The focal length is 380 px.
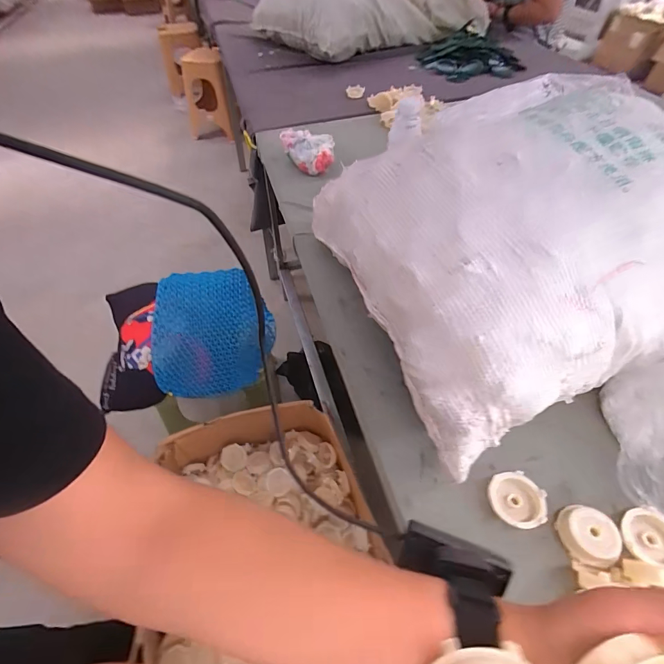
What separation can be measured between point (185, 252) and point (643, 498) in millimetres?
2194

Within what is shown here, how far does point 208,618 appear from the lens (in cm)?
20.5

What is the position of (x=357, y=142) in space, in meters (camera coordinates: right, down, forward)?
(0.073, -0.568, 1.120)

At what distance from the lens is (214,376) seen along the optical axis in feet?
2.75

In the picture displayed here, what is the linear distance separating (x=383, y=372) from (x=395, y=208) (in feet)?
0.76

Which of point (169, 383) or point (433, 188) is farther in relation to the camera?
point (169, 383)

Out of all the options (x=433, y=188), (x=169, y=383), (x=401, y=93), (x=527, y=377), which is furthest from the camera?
(x=401, y=93)

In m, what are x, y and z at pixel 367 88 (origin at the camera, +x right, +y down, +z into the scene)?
(0.125, -0.875, 1.344)

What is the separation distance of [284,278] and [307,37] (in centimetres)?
84.4

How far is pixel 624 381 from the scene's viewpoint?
0.50m

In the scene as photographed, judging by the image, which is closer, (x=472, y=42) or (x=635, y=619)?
(x=635, y=619)

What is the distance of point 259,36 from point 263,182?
99.3cm

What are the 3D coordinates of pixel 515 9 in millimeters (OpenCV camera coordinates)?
(699, -1233, 1450)

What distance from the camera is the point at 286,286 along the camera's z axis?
1551 millimetres

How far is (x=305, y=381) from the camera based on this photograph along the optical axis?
46.91 inches

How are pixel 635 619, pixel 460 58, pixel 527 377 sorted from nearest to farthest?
pixel 635 619 → pixel 527 377 → pixel 460 58

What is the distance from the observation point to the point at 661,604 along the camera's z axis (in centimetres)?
19.4

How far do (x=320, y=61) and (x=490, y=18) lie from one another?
28.70 inches

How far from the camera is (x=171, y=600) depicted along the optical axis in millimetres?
203

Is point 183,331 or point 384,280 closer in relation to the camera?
point 384,280

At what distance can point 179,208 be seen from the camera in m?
2.07

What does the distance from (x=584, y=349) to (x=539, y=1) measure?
168.5 centimetres

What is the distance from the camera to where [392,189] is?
496 millimetres
